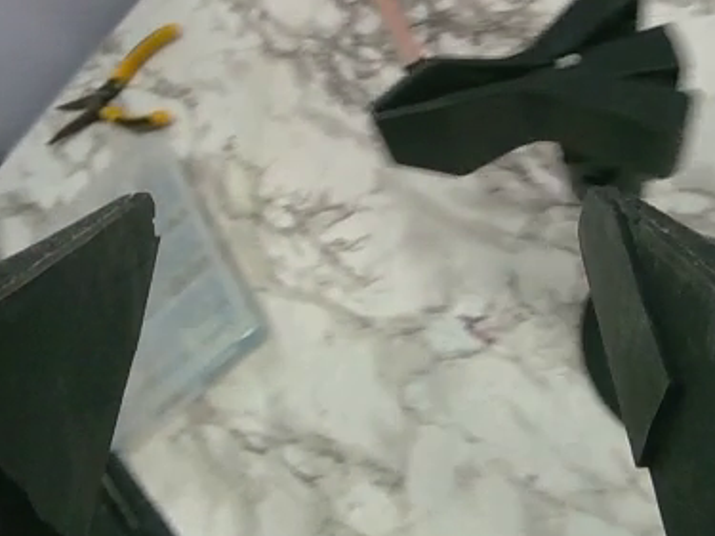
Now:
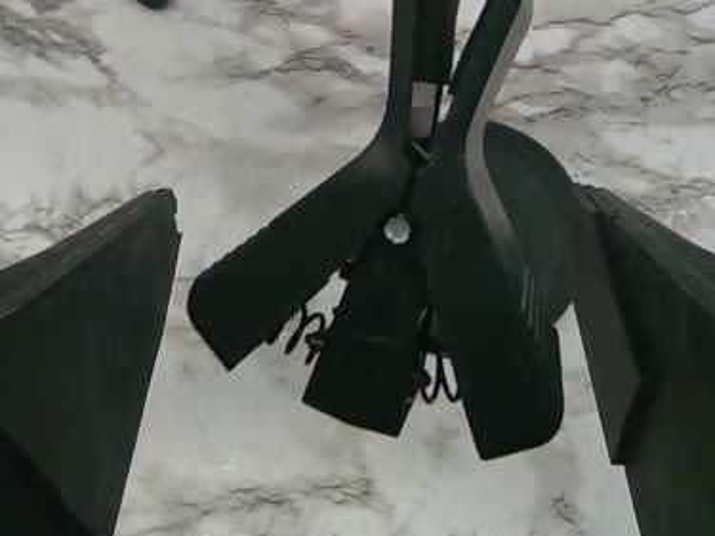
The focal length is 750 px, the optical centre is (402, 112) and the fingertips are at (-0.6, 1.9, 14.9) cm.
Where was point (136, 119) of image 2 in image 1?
[377, 162]
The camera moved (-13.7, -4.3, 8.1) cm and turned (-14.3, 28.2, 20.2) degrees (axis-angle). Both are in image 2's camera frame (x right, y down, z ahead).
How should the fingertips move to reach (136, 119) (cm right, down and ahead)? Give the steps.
Match in image 1: (377, 162)
Lens distortion: small
With the camera's turn undone = (377, 162) rotated by (14.3, -28.2, -20.2) degrees = (-42, 47)
Disparity in x = -42 - 136 = -178 px
Pixels from centre = -42 - 402 = -444 px
Depth = (focal length * move right - pixels from centre * move ahead) / disparity = (750 * (-13.7) - (-444) * 8.1) / (-178) = (-10275 - (-3596.4)) / (-178) = -6678.6 / (-178) = 37.5 cm
Right of the camera = (x - centre x) * depth / focal length = (136 - 402) * 37.5 / 750 = -13.3 cm
Down from the camera = (y - centre y) * depth / focal length = (119 - 112) * 37.5 / 750 = 0.3 cm
Offset = (right, down, depth) - fingertips = (-13.3, 0.3, 37.5) - (-0.6, 1.9, 14.9) = (-12.7, -1.6, 22.6) cm
Between the fingers? no
